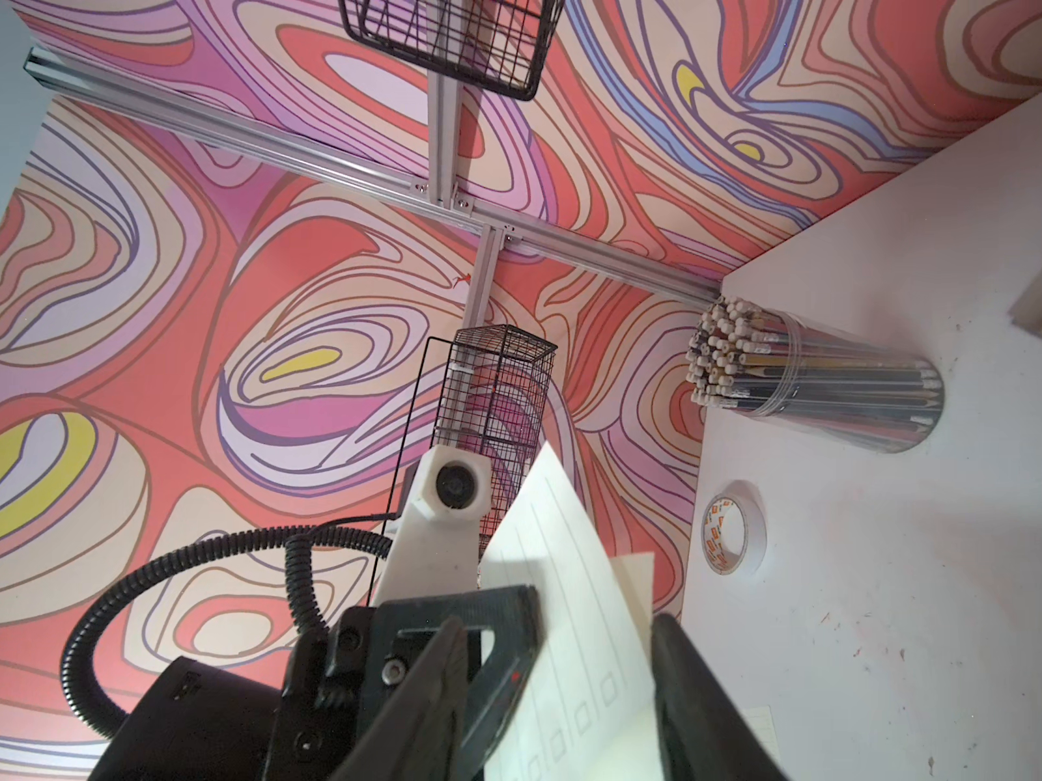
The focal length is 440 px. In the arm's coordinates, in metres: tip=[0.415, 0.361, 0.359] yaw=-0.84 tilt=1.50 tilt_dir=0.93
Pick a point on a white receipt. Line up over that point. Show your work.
White receipt: at (589, 687)
Spot straight below the gripper: (614, 648)
Gap right in the picture ≈ -0.011 m
Gap up in the picture ≈ -0.003 m
Picture right, in the arm's axes = (cos(yaw), sin(yaw)) = (cos(-0.84), sin(-0.84)) = (0.667, -0.745)
Picture up, in the arm's axes = (-sin(yaw), cos(yaw)) = (0.745, 0.667)
Move = gap right × picture right + gap up × picture up = -0.011 × (0.667, -0.745) + (-0.003) × (0.745, 0.667) = (-0.010, 0.006) m
Goal = tip + move = (0.415, 0.361) + (-0.010, 0.006) = (0.405, 0.367) m
Length of the move = √((-0.010)² + 0.006²) = 0.012 m
Lined up to begin with (within 0.02 m)? 0.012 < 0.02, so yes
